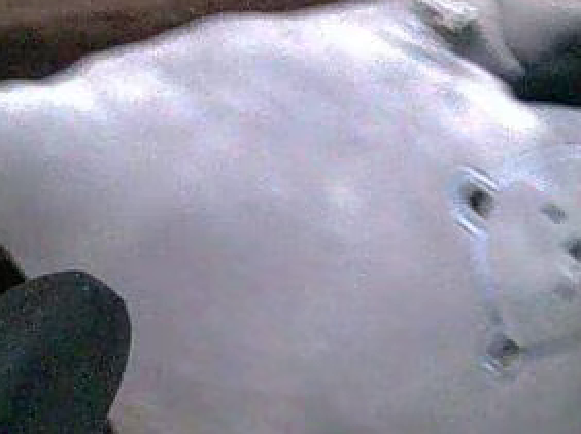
how far is it the point at (x=194, y=352) to the point at (x=5, y=412)
(in mm) Answer in a sentence.
Answer: The direct distance between the point at (x=194, y=352) and the point at (x=5, y=412) works out to 236 millimeters.
Am I right that the point at (x=17, y=367) is closer to the camera than the point at (x=99, y=112), or not? (Y/N)
Answer: Y.
How much distance lies between the point at (x=235, y=101) and the point at (x=99, y=112), point to point in mm? Answer in a sentence.
Answer: Measured in 3D, the distance from the point at (x=235, y=101) to the point at (x=99, y=112) is 49 millimeters.
Estimate depth: the point at (x=235, y=101). (in mm) Answer in a sentence.
Answer: The camera depth at the point at (x=235, y=101) is 292 millimeters.
camera distance: the point at (x=479, y=126) less than the point at (x=5, y=412)? (Y/N)
Answer: N.
Checking: how far is the point at (x=194, y=352) from my camera right now in mm? Answer in a sentence.
Answer: The distance between the lens and the point at (x=194, y=352) is 302 millimeters.
